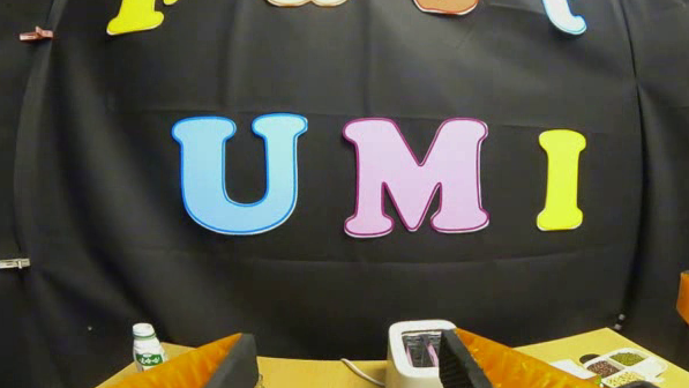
1. the camera and pixel (x=556, y=23) more than 20 inches apart? True or false?
True
2. Please tell me the depth of pixel (x=127, y=128) as seen from the camera. Round it. Tell me briefly.
Roughly 33 inches from the viewpoint.
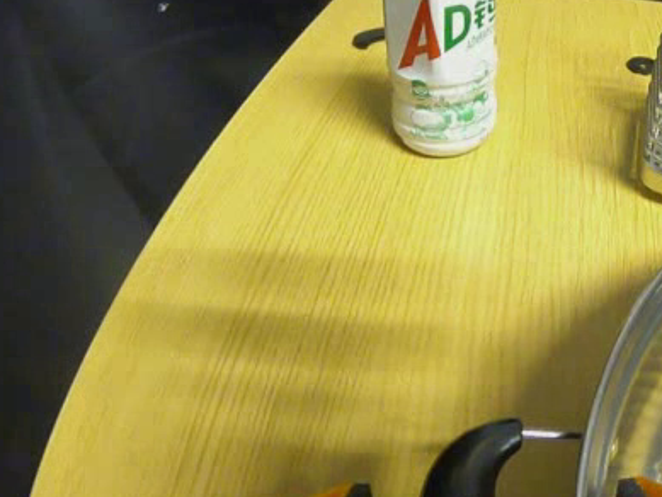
3. the camera and pixel (x=171, y=371) more than 17 inches apart? True or false?
False
4. Please tell me the depth of pixel (x=564, y=91) as seen from the camera. Round it. Tell me briefly.
Roughly 13 inches from the viewpoint.
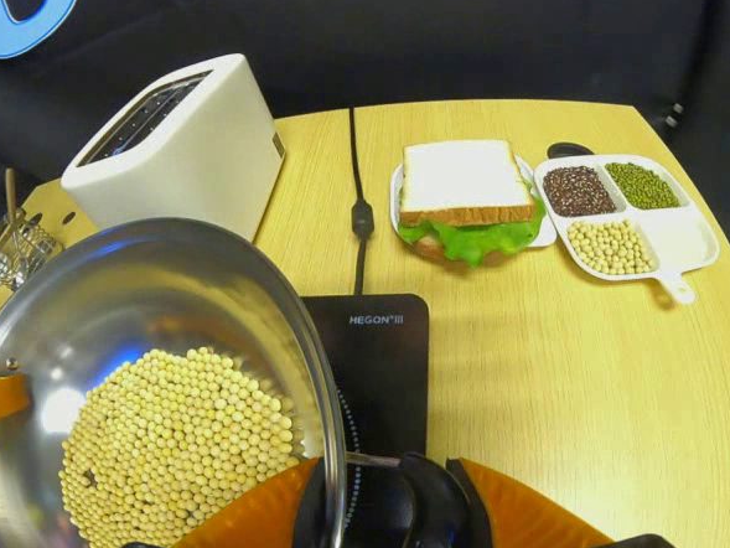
5. the camera and pixel (x=627, y=532) more than 2 inches apart? True or false?
True
6. Please tell me the depth of pixel (x=138, y=92) as seen from the camera. Round it. Tell me briefly.
Roughly 24 inches from the viewpoint.
